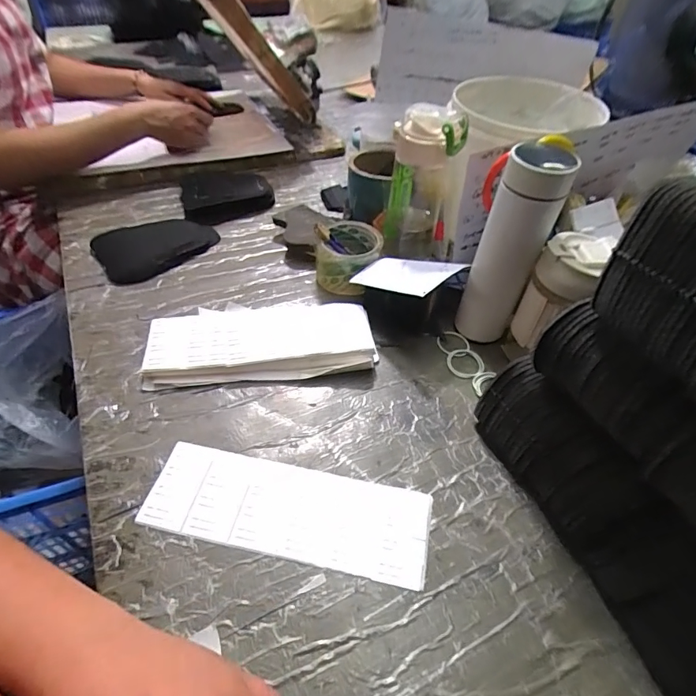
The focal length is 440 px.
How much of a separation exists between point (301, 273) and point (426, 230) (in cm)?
18.8

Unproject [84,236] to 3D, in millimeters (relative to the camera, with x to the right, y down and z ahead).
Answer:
(-389, -165, 651)

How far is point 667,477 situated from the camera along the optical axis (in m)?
0.294

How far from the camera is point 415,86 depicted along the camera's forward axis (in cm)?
70.9

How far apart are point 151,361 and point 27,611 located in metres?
0.271

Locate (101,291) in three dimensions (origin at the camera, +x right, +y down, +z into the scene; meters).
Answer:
(-0.324, -0.074, 0.578)

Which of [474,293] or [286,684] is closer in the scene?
[286,684]

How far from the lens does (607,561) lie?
1.163 ft

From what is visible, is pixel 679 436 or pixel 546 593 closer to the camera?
pixel 679 436

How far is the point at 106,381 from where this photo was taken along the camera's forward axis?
0.483 m

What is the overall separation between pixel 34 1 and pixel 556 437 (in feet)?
6.971

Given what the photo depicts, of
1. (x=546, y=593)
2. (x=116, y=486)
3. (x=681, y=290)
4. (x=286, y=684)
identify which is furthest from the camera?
(x=116, y=486)

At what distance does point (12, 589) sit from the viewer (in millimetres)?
267

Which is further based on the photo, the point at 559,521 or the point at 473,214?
the point at 473,214

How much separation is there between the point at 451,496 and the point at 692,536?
0.601 feet

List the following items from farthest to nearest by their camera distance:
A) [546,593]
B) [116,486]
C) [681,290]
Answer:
[116,486] → [546,593] → [681,290]

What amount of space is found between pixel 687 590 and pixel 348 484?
26.4 cm

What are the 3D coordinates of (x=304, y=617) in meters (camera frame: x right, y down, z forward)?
(-0.034, 0.210, 0.343)

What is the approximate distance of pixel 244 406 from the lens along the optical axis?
477 mm

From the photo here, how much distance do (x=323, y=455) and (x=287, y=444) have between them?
1.53 inches

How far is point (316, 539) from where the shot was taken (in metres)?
0.384

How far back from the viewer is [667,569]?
31.0cm

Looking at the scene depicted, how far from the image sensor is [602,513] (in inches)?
13.80
